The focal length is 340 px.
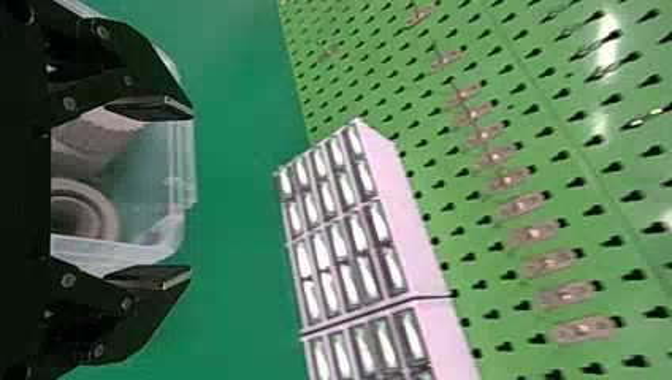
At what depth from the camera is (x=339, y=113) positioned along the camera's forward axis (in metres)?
0.872

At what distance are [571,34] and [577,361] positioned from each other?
20.94 inches

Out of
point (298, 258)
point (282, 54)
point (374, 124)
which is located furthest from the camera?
point (282, 54)

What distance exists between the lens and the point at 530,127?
0.591 metres

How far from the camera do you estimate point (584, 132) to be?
541 mm

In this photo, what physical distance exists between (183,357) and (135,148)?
0.868ft

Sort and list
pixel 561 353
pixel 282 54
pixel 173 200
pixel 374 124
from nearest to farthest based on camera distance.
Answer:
1. pixel 173 200
2. pixel 561 353
3. pixel 374 124
4. pixel 282 54

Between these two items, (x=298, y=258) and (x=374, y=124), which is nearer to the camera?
(x=298, y=258)

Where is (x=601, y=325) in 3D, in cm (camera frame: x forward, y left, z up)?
(47.3, -36.9, -18.5)

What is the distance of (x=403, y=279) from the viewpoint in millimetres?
502

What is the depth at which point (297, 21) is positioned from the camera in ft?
3.531

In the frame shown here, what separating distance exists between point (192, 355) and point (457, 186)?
0.511m

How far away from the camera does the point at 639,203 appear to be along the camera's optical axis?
0.480m

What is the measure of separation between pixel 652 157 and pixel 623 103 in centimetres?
9.4

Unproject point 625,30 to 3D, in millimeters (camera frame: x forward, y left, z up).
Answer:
(540, -459, 259)

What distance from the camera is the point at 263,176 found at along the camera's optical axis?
703mm

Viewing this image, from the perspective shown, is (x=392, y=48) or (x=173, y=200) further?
(x=392, y=48)

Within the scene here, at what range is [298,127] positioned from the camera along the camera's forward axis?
0.909m

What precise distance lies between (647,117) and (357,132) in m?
0.438

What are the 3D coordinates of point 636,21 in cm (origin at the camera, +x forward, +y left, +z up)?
(53.4, -47.1, 27.1)

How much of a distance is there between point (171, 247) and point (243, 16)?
32.94 inches

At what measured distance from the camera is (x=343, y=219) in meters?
0.594

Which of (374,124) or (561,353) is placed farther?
(374,124)
